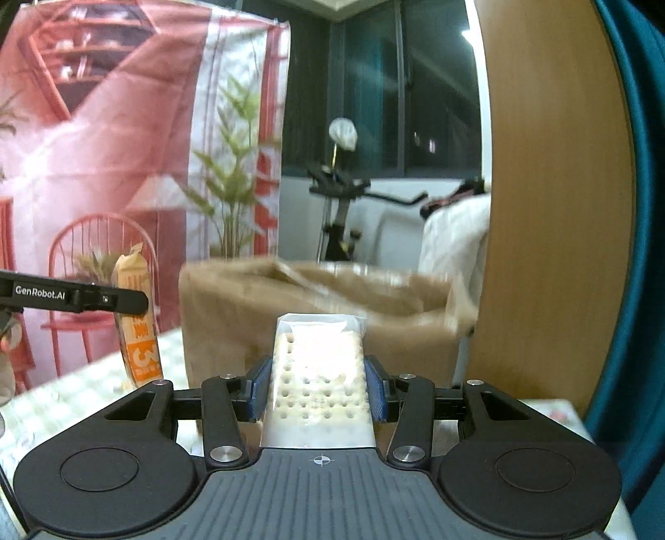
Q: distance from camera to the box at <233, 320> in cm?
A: about 29 cm
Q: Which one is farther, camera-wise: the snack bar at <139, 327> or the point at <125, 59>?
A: the point at <125, 59>
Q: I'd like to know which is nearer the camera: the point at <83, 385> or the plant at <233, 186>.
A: the point at <83, 385>
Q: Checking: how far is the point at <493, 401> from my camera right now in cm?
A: about 8 cm
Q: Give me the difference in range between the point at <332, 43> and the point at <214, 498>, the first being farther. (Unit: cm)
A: about 168 cm
